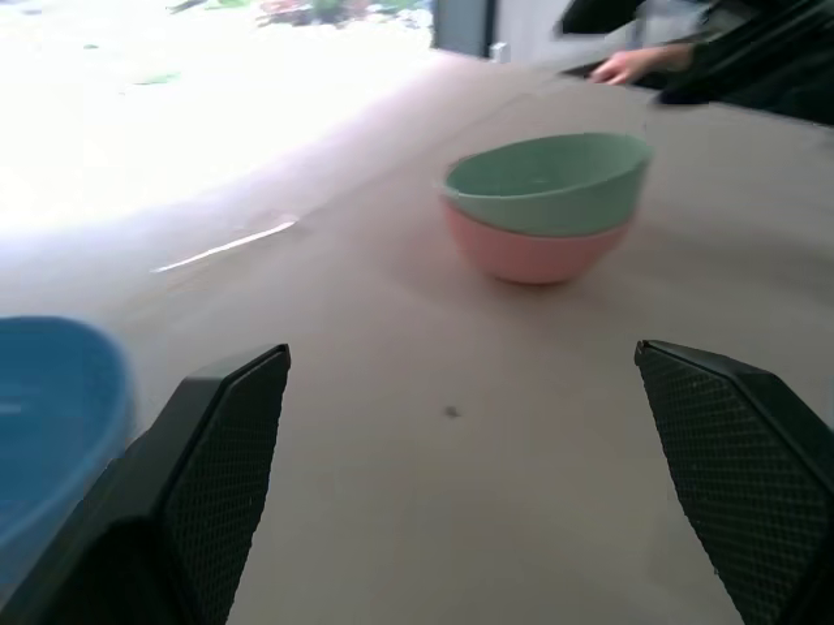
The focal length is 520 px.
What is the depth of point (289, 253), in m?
0.372
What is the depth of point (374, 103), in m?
0.627
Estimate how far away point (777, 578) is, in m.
0.064
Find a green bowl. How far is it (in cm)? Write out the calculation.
Pixel: (554, 195)
Edge pixels: (443, 192), (642, 180)
Size in pixels = sqrt((642 - 443)**2 + (192 - 180)**2) = 199 px
True size ~ 11.3 cm
Distance from the camera = focal length * true size / size in pixels = 520 * 11.3 / 199 = 29.5 cm
